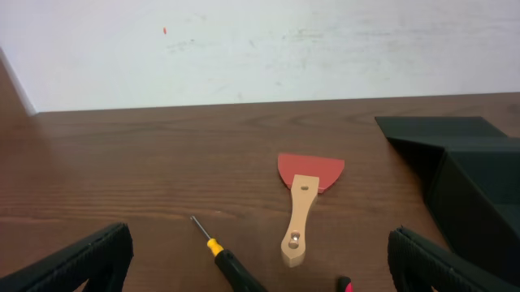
Relative to the gripper, is the orange-bladed scraper on the left? Reply YES or NO.
NO
Relative to the gripper, is the screwdriver on the left? Reply YES or NO.
YES
what's the forward distance to the orange-bladed scraper from the fingertips along the gripper's axis
Roughly is fine. Write numbers in words.
Two hundred forty millimetres
How much more forward travel do the fingers need to be level with the screwdriver? Roughly is fine. Write numbers in words.
One hundred two millimetres
